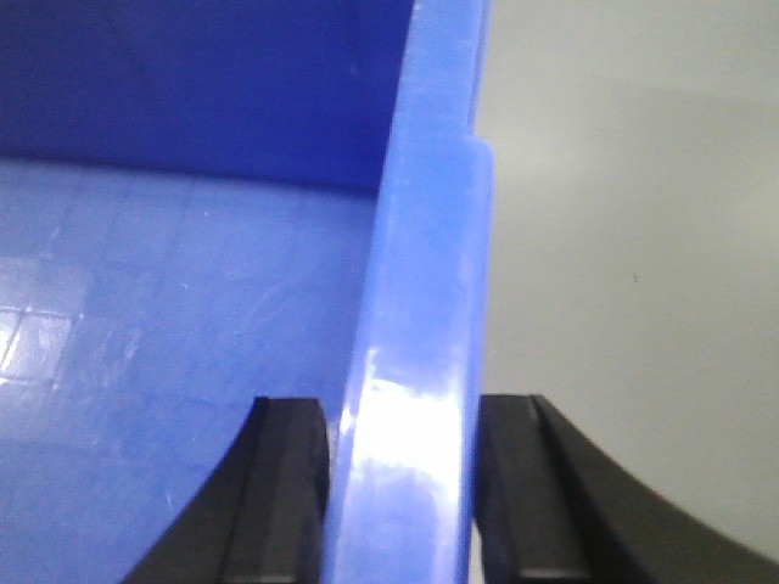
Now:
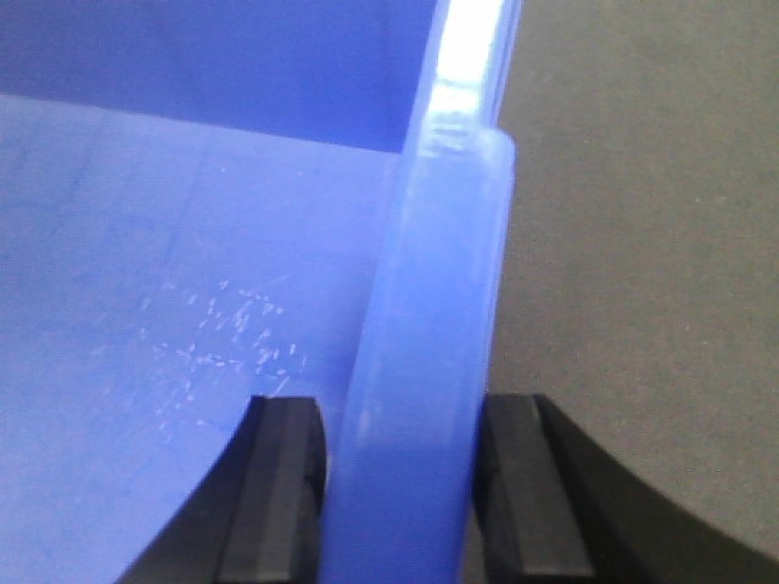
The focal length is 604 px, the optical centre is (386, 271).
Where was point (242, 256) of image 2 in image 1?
[232, 297]
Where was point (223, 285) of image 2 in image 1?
[209, 327]
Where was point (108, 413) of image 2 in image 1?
[101, 459]
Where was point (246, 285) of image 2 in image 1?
[237, 326]
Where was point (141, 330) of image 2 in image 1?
[133, 374]
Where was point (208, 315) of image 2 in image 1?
[200, 357]
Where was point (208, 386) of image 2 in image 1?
[202, 428]
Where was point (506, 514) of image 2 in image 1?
on the gripper
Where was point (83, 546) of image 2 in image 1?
out of view
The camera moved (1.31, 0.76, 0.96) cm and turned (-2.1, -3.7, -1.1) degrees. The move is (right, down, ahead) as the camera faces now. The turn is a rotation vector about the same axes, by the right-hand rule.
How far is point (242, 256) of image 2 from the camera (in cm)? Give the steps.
Match in image 1: (232, 297)
Lens distortion: small
Corrected for the turn = (232, 297) rotated by (2.1, 3.7, 1.1) degrees = (273, 272)
Disparity in x = 273 − 242 = 31 px
Pixels from centre = 273 − 386 = -113 px
Depth = (focal length × move right − pixels from centre × move ahead) ÷ disparity = (604 × 1.31 − (-113) × 0.96) ÷ 31 = (791.24 − (-108.48)) ÷ 31 = 899.72 ÷ 31 = 29.0 cm
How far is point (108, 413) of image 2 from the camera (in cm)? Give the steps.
Match in image 1: (101, 459)
Lens distortion: small
Corrected for the turn = (101, 459) rotated by (2.1, 3.7, 1.1) degrees = (147, 425)
Disparity in x = 147 − 108 = 39 px
Pixels from centre = 147 − 386 = -239 px
Depth = (focal length × move right − pixels from centre × move ahead) ÷ disparity = (604 × 1.31 − (-239) × 0.96) ÷ 39 = (791.24 − (-229.44)) ÷ 39 = 1020.68 ÷ 39 = 26.2 cm
